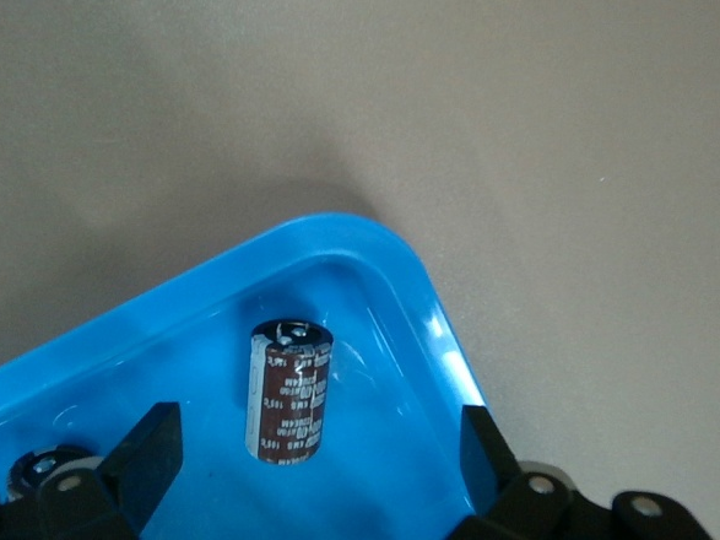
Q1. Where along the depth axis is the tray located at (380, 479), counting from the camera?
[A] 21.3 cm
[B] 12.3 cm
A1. A

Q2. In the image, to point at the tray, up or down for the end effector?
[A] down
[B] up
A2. A

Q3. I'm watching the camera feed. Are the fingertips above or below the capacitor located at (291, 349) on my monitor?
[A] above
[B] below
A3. B

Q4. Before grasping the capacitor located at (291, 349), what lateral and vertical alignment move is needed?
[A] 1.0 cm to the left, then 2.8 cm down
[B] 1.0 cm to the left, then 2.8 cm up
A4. B

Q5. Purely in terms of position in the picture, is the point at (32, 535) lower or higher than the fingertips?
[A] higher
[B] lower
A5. B

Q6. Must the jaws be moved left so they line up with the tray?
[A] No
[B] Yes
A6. A

